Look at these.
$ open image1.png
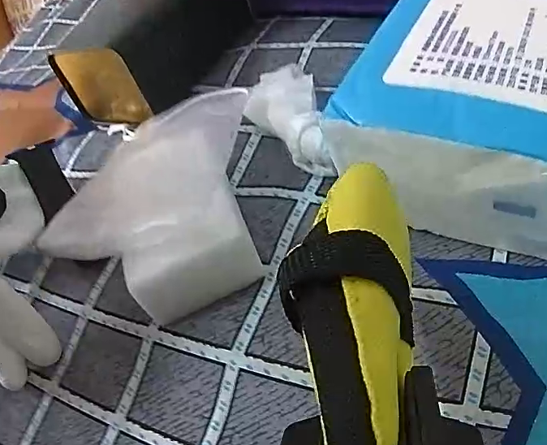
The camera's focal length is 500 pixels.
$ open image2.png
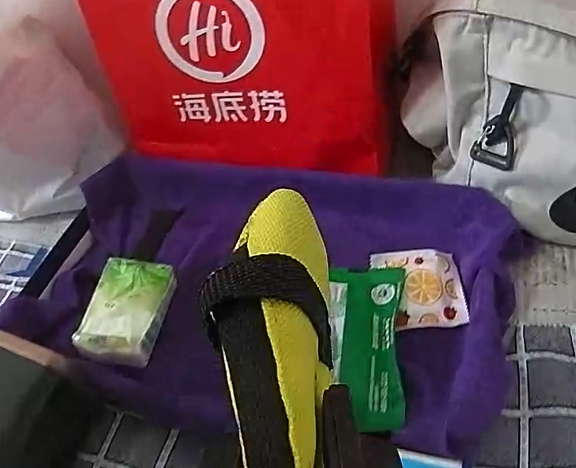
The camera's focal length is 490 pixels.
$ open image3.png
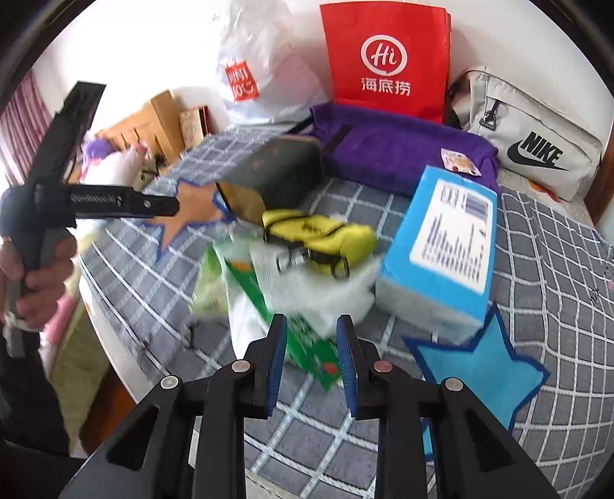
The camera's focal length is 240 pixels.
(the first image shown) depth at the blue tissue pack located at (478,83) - 15.6 cm
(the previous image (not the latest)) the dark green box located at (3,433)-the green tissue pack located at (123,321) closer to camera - the dark green box
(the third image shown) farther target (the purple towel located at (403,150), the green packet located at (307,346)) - the purple towel
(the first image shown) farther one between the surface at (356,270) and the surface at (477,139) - the surface at (477,139)
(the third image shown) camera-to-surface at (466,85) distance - 28.1 cm
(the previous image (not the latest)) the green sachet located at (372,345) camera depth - 29.7 cm
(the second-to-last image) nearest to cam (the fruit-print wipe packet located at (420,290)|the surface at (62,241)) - the fruit-print wipe packet located at (420,290)
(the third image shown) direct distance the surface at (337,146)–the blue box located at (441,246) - 27.9 cm
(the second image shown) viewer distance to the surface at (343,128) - 36.4 cm
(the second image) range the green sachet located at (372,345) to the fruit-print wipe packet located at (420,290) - 5.6 cm
